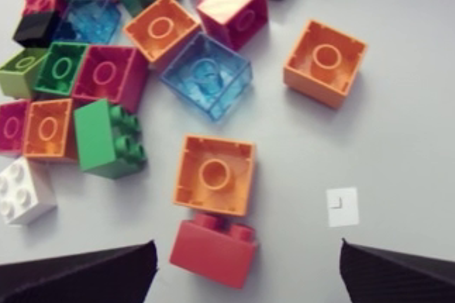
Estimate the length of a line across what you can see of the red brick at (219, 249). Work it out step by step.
True size ≈ 3.2 cm
Opposite edges: (176, 234), (252, 261)
Size in the image = √((252 - 176)² + (261 - 234)²) = 81 px
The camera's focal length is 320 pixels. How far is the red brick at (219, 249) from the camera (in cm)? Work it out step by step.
Distance from the camera = focal length × true size / size in the image = 320 × 3.2 / 81 = 12.6 cm
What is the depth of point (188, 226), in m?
0.123
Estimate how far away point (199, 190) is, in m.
0.144
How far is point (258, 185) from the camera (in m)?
0.155
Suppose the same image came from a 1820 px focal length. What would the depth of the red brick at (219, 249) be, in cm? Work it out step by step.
Distance from the camera = focal length × true size / size in the image = 1820 × 3.2 / 81 = 71.9 cm
